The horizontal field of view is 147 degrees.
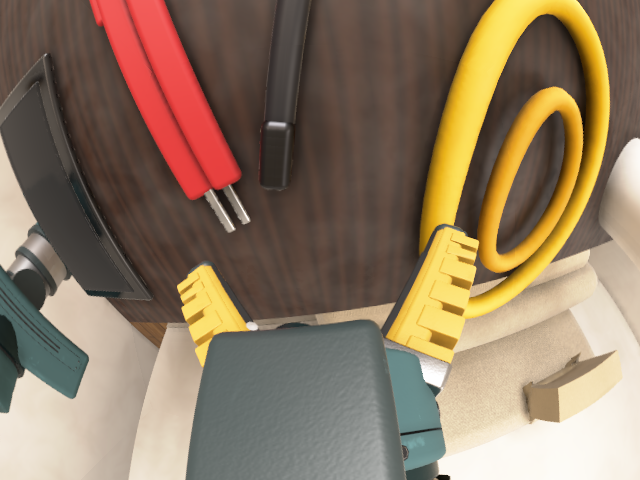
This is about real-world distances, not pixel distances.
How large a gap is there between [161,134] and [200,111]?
3.1 centimetres

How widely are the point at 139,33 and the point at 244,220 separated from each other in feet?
0.495

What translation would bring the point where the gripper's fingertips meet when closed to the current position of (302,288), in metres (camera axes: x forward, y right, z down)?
(0.105, -0.019, 0.033)

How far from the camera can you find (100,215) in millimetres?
165

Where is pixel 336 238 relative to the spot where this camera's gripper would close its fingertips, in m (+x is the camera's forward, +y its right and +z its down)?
(0.067, 0.011, -0.014)

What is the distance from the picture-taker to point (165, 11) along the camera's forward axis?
0.079 meters

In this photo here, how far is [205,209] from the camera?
0.576 ft

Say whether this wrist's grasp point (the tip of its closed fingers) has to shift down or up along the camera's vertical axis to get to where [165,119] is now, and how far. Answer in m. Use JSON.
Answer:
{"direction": "up", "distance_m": 0.087}

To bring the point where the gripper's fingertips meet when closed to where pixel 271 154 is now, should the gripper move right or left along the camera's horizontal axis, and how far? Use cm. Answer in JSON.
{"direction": "left", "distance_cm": 3.0}

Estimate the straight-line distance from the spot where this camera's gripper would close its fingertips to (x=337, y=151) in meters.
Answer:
0.074

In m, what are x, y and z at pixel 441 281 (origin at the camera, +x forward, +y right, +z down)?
(0.086, 0.046, 0.016)

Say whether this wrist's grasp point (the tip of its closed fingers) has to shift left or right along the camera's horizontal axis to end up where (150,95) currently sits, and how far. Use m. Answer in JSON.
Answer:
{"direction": "left", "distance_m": 0.105}

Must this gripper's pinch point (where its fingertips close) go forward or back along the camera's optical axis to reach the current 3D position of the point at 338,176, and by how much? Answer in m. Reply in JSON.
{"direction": "forward", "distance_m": 0.034}

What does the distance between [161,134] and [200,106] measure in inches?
1.29

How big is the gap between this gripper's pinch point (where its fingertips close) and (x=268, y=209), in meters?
0.072

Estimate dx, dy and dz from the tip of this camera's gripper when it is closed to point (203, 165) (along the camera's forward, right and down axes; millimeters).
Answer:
(9, -75, -60)

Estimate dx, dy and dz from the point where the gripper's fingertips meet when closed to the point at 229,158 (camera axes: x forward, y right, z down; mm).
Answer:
(12, -58, -64)

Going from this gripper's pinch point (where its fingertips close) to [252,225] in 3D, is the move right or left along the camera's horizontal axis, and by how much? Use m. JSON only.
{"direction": "left", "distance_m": 0.054}

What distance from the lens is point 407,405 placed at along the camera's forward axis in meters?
0.048

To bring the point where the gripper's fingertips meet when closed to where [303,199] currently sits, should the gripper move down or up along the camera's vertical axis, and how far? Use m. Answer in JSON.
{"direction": "up", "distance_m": 0.042}
